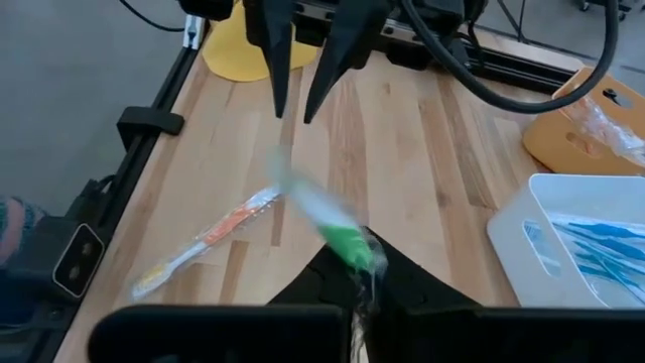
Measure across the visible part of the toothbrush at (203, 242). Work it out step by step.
Real size ≈ 15.6 cm
Edges: (131, 294), (277, 190)
Apparent size = √((277 − 131)² + (294 − 190)²) = 179 px
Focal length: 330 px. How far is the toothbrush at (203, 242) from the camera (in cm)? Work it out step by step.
Distance = focal length × real size / apparent size = 330 × 15.6 / 179 = 28.8 cm
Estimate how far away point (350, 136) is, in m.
0.42
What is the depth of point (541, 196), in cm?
35.1
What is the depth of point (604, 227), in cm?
32.8
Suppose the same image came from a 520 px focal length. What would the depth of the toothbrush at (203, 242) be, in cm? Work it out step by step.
Distance = focal length × real size / apparent size = 520 × 15.6 / 179 = 45.3 cm
